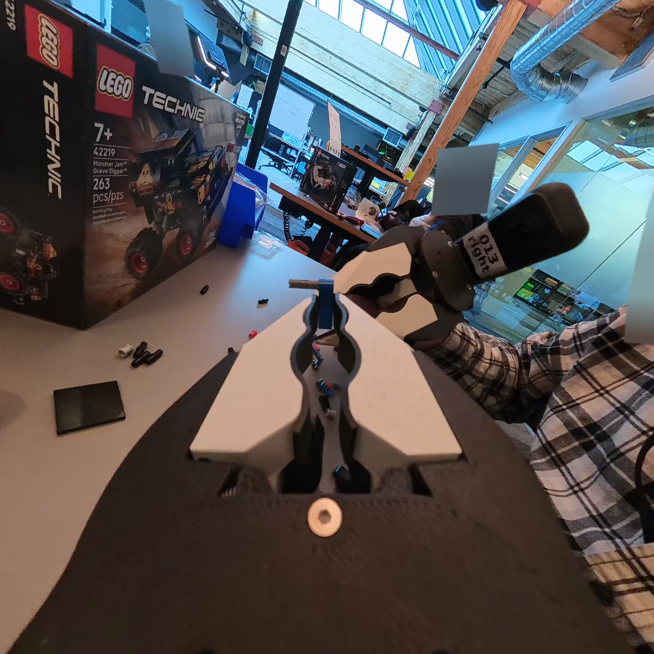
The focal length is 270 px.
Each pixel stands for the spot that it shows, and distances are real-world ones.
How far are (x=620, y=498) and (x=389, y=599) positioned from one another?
10.87 inches

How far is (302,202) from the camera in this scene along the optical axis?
4.985 feet

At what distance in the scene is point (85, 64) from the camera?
0.137m

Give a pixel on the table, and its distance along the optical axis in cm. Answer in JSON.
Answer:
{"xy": [177, 318], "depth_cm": 27.6}

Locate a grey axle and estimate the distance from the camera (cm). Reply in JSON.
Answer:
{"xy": [302, 283], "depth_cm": 14.6}

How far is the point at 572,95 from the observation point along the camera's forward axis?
335.2 cm

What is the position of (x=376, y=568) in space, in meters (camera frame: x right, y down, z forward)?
(0.008, 0.038, 0.043)

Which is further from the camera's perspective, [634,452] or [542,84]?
[542,84]

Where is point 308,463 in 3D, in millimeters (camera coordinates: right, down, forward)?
(-14, 105, 210)

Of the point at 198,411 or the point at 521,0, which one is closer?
the point at 198,411

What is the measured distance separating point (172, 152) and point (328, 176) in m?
1.559

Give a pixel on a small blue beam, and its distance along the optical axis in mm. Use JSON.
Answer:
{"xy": [325, 304], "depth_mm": 146}

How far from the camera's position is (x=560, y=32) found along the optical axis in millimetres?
2443

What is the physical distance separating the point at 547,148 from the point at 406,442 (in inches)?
224.52

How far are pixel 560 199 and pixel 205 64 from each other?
318.4cm

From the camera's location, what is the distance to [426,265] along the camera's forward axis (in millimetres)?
218

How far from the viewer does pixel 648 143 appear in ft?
9.051

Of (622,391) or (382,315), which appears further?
(622,391)

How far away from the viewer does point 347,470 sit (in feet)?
0.709

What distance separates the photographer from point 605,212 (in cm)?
301.2

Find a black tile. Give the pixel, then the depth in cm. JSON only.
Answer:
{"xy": [88, 407], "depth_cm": 17.4}
